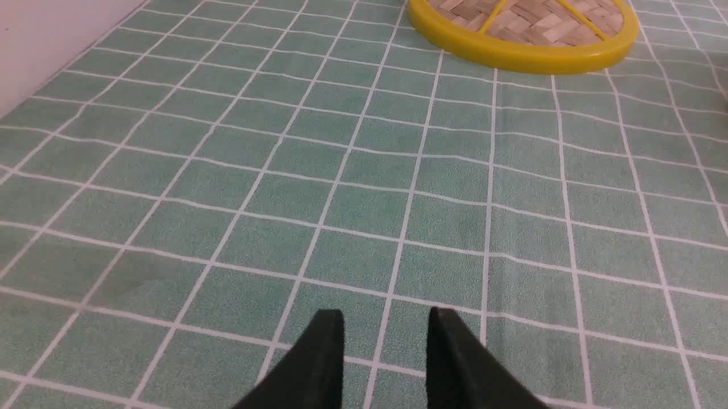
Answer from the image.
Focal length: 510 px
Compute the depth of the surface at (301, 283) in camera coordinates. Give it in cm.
26.6 cm
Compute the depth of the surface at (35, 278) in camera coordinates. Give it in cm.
26.1 cm
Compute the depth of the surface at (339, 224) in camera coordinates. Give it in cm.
29.8 cm
